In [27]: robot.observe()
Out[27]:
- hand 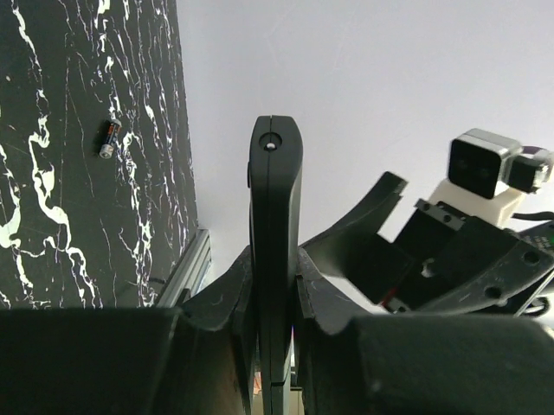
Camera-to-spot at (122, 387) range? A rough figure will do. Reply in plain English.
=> Estimated at 3 centimetres.
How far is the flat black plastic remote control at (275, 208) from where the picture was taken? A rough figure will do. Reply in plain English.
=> Roughly 9 centimetres from the viewpoint.
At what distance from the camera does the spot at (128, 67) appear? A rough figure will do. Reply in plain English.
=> Roughly 37 centimetres from the viewpoint.
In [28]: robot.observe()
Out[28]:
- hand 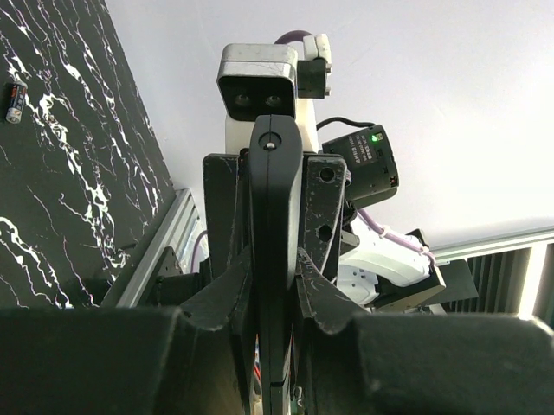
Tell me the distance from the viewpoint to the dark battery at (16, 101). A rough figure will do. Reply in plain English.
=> 30 centimetres from the camera.
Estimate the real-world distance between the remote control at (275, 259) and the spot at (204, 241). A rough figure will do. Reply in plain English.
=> About 73 centimetres, straight-line.
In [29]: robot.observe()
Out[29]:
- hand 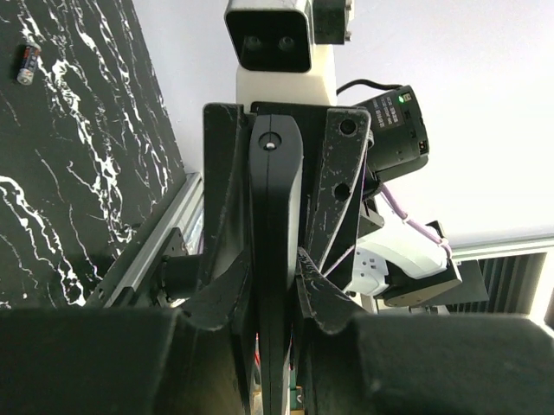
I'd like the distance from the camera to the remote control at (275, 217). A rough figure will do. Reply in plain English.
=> It's about 9 centimetres away.
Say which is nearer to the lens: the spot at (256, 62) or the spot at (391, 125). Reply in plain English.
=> That's the spot at (256, 62).
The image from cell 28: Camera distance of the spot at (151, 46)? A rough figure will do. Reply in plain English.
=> About 61 centimetres from the camera.
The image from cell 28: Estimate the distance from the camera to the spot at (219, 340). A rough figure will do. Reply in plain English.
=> Roughly 6 centimetres.
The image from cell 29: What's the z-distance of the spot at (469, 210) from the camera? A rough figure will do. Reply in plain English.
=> Looks like 77 centimetres.
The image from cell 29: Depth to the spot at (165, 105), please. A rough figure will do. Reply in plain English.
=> That's 66 centimetres.
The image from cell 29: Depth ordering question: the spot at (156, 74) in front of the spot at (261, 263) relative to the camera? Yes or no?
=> no
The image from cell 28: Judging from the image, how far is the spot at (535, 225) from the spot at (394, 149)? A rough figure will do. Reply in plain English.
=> 43 centimetres or so.
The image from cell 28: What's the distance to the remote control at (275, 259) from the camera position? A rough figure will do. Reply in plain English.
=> Looks like 9 centimetres.
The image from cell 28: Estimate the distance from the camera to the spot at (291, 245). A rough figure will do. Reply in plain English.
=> 9 centimetres or so.
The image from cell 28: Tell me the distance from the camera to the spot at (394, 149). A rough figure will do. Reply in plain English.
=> Roughly 72 centimetres from the viewpoint.
